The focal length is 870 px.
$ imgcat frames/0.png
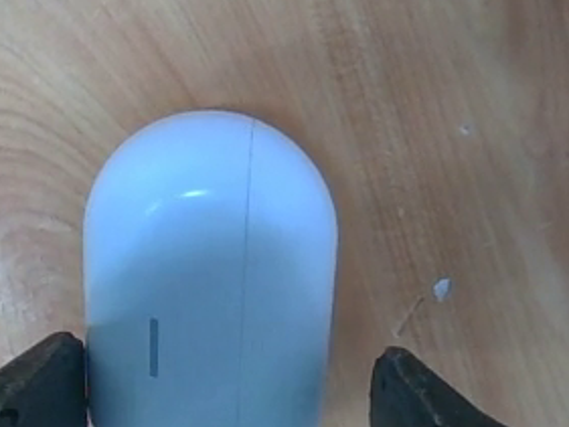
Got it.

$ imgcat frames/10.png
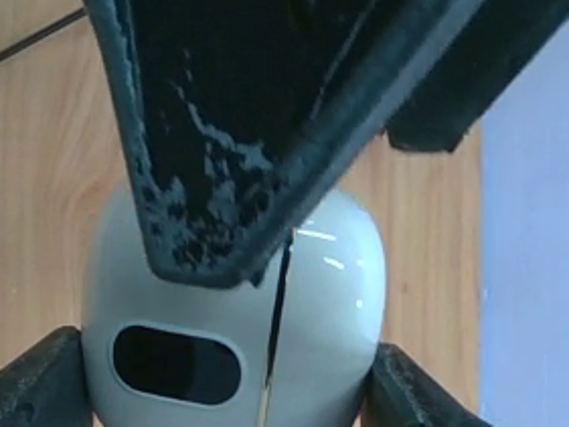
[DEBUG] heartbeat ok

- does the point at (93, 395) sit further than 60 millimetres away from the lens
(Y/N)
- Y
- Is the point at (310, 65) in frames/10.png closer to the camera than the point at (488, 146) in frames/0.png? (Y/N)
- Y
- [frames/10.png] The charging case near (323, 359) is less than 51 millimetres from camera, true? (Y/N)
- N
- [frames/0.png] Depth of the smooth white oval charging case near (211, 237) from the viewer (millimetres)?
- roughly 124 millimetres
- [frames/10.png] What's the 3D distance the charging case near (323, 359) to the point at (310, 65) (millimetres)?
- roughly 54 millimetres
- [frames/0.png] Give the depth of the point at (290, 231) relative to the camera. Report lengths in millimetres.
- roughly 127 millimetres
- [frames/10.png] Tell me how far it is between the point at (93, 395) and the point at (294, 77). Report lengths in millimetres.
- roughly 70 millimetres
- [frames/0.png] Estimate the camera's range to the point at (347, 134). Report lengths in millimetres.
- roughly 146 millimetres
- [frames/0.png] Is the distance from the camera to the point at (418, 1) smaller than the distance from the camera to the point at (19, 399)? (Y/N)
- N
